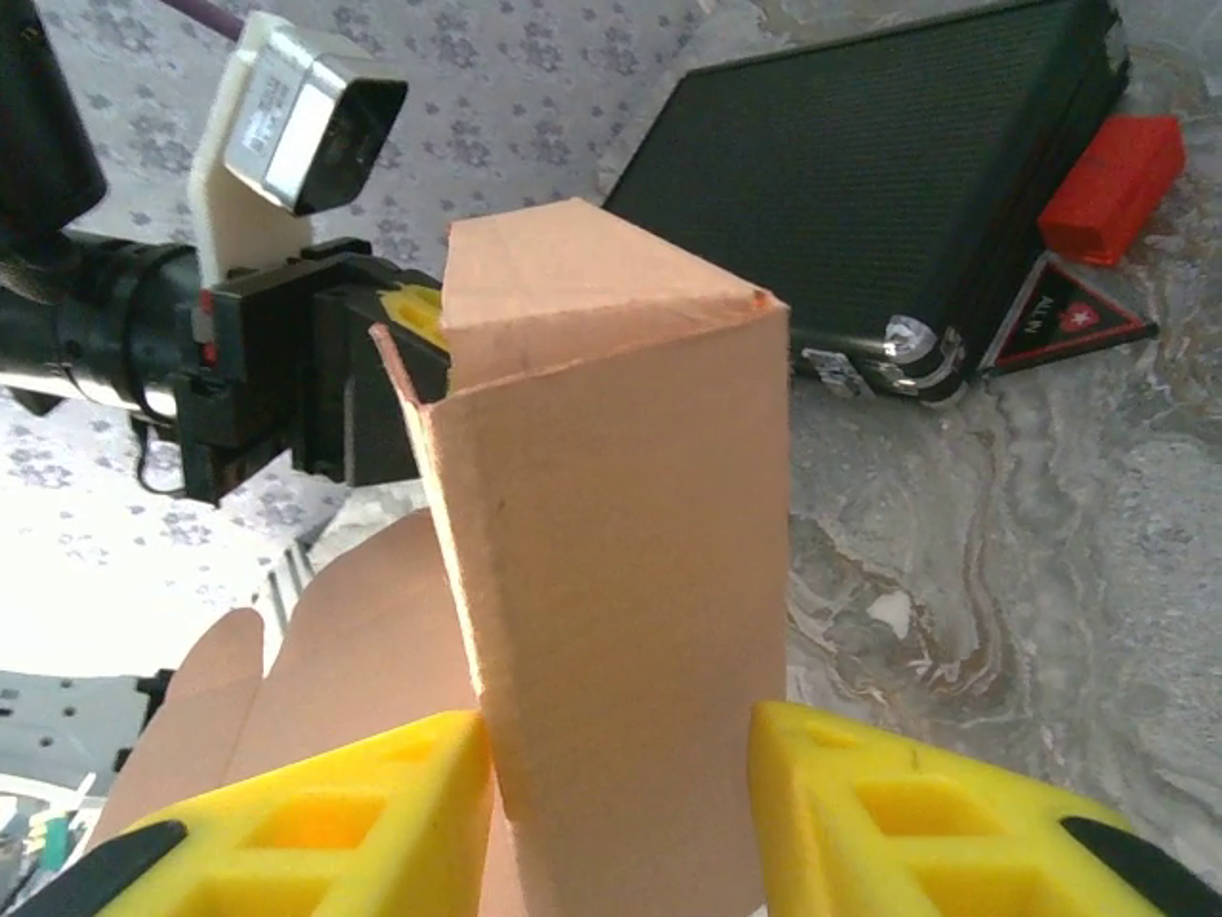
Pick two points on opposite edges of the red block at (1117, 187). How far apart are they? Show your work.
Physical span ≈ 3.9 cm
Opposite edges: (1078, 160), (1152, 211)
Apparent span = sqrt((1152 - 1078)^2 + (211 - 160)^2) = 90 px
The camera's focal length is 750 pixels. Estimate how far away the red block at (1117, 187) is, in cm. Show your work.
Depth = focal length * physical span / apparent span = 750 * 3.9 / 90 = 32.5 cm
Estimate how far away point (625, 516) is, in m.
0.079
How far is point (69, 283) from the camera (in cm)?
22.8
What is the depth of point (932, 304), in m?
0.318
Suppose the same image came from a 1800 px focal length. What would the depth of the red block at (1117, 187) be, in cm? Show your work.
Depth = focal length * physical span / apparent span = 1800 * 3.9 / 90 = 78.0 cm
